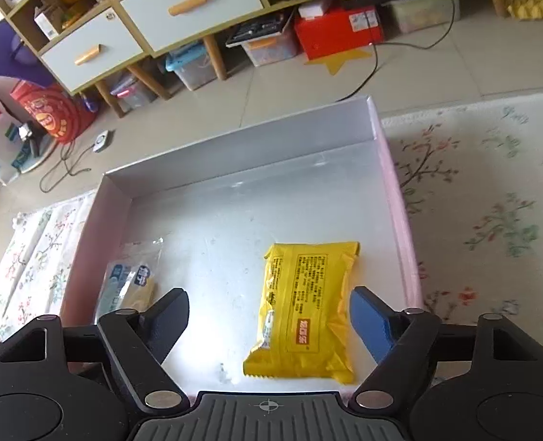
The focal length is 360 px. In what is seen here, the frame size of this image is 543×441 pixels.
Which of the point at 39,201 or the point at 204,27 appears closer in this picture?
the point at 204,27

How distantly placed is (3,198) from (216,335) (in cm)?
178.1

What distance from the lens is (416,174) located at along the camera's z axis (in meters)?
0.246

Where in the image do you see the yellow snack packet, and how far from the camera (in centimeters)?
(306, 309), 19.8 centimeters

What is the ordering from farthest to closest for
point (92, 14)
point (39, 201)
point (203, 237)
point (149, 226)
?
point (39, 201) > point (92, 14) > point (149, 226) > point (203, 237)

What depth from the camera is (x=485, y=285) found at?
185 millimetres

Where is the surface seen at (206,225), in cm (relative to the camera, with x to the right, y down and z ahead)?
(-5.4, 0.4, 29.4)

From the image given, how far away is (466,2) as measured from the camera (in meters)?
0.796

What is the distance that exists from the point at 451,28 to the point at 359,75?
0.319 metres

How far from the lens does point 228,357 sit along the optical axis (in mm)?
225

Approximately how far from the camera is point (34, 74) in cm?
104.5

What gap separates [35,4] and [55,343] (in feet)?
4.265

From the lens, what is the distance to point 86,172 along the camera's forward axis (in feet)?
3.676

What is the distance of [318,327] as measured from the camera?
19.0 centimetres

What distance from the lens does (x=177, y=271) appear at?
11.02 inches

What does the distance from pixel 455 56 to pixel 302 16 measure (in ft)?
1.372

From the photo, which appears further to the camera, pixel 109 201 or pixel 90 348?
pixel 109 201

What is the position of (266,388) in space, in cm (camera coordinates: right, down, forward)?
(-0.3, 10.2, 20.2)
